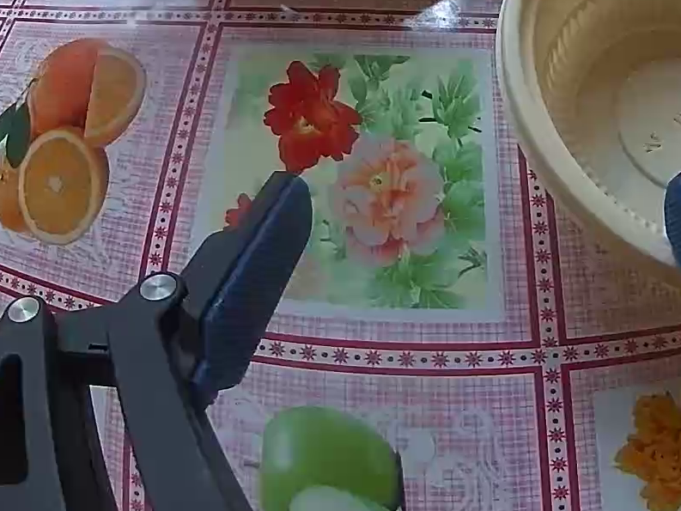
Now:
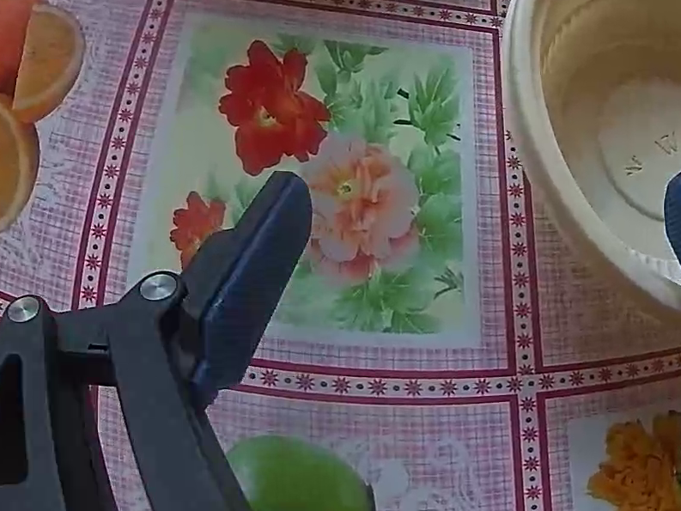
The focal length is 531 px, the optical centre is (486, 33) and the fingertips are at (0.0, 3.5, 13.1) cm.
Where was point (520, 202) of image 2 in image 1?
[540, 185]
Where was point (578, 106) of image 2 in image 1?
[593, 93]
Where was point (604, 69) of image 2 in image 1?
[619, 57]
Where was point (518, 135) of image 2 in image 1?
[518, 130]
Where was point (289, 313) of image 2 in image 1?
[326, 293]
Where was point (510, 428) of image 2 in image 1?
[535, 399]
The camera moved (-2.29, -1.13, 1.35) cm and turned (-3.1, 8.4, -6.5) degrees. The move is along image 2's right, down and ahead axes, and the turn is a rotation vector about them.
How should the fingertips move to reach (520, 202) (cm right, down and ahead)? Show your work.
Same point in image 1: (540, 185)
Lens distortion: small
Without the rotation = (540, 185) rotated by (3.1, -8.4, 6.5) degrees = (446, 155)
Shift in x = 446 - 520 = -74 px
Pixels from centre = 446 - 486 = -40 px
Depth = (focal length · move right - pixels from centre · move ahead) / shift = (531 · (-2.29) - (-40) · 1.35) / (-74) = (-1215.99 - (-54)) / (-74) = -1161.99 / (-74) = 15.7 cm
Right of the camera ≈ 1.1 cm
Down from the camera ≈ 5.2 cm
From the fingertips = (right, down, depth) - fingertips = (1.1, 5.2, 15.7) - (0.0, 3.5, 13.1) = (1.1, 1.7, 2.6) cm
If I closed now, would that point be between the fingertips? no
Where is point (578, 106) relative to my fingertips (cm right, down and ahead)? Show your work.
Same point in image 1: (593, 93)
Lens distortion: small
Without the rotation = (593, 93) rotated by (3.1, -8.4, 6.5) degrees = (508, 70)
Shift in x = 508 - 578 = -70 px
Pixels from centre = 508 - 486 = 22 px
Depth = (focal length · move right - pixels from centre · move ahead) / shift = (531 · (-2.29) - 22 · 1.35) / (-70) = (-1215.99 - 29.7) / (-70) = -1245.69 / (-70) = 17.8 cm
Right of the camera = (x - centre x) · depth / focal length = (578 - 486) · 17.8 / 531 = 3.1 cm
Down from the camera = (y - centre y) · depth / focal length = (106 - 33) · 17.8 / 531 = 2.4 cm
From the fingertips = (right, down, depth) - fingertips = (3.1, 2.4, 17.8) - (0.0, 3.5, 13.1) = (3.1, -1.1, 4.7) cm
If I closed now, would that point be between the fingertips? no
